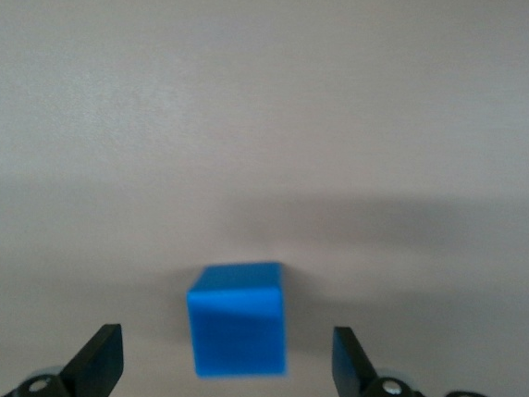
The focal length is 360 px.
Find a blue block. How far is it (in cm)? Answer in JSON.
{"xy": [235, 301], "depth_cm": 18.7}
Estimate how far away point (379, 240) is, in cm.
22.0
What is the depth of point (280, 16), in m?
0.208
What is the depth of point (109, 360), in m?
0.137
